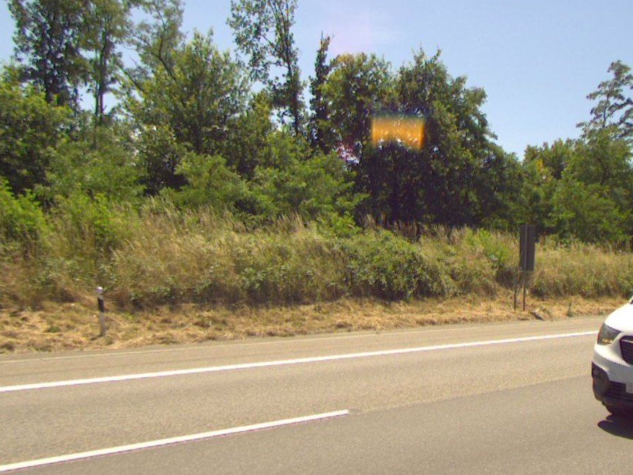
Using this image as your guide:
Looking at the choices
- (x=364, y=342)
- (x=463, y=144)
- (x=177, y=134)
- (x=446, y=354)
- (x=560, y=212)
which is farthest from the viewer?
(x=560, y=212)

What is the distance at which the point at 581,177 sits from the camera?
49170 millimetres

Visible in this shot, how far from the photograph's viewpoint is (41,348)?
517 inches

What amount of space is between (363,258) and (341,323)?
406 cm

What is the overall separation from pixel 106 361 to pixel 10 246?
17.2 feet

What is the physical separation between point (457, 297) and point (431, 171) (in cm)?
1132

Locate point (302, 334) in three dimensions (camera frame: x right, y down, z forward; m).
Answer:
(-0.31, 2.15, 16.24)

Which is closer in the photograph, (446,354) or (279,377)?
(279,377)

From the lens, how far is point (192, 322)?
1616 cm

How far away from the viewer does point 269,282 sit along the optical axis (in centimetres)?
1881

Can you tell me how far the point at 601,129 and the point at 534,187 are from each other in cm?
1374

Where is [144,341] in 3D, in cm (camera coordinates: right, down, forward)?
(-342, 200, 1426)

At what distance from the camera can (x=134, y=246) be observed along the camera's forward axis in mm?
17841

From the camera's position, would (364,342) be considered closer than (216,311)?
Yes

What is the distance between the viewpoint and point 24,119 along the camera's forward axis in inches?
1046

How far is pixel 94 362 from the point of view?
37.8 ft

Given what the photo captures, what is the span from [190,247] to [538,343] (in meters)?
9.11

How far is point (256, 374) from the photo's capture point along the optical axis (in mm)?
10056

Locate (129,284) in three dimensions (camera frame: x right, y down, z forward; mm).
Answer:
(-4228, 1030, 16361)

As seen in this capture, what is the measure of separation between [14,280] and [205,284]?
14.4 feet

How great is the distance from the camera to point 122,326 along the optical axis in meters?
14.9

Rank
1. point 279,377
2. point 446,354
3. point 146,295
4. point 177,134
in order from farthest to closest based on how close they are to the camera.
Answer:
point 177,134 > point 146,295 > point 446,354 > point 279,377

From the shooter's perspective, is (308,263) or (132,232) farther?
(308,263)
